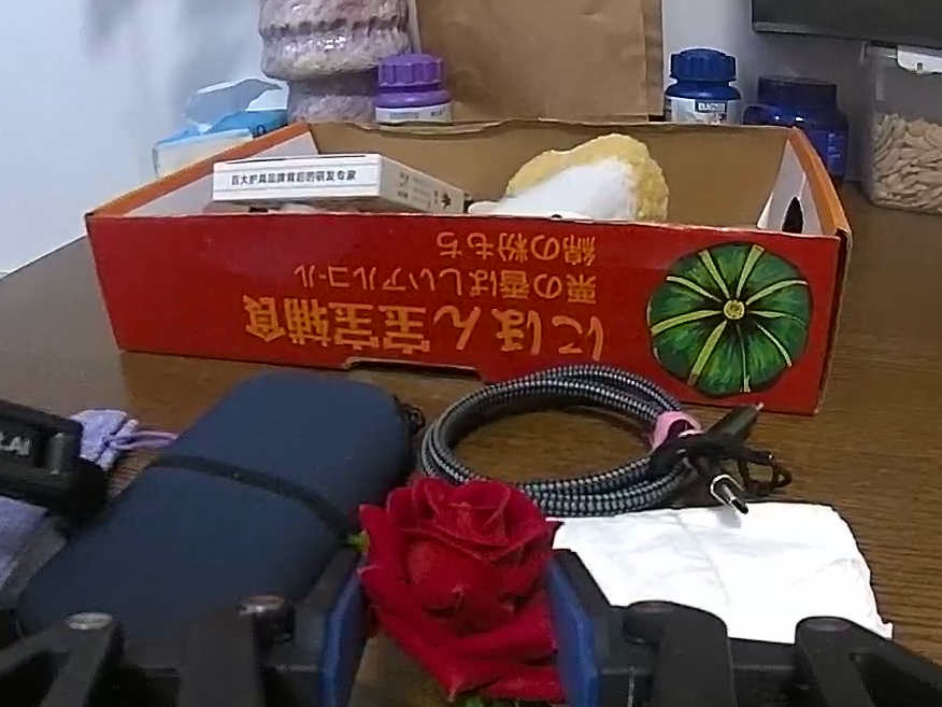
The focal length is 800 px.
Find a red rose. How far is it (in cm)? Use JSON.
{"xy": [453, 574], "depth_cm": 13.0}
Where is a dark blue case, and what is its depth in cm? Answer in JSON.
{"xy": [261, 486], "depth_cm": 21.6}
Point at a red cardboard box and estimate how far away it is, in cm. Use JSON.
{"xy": [715, 301], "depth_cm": 26.8}
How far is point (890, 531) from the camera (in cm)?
21.7
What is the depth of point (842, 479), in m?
0.244
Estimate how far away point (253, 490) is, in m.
0.214
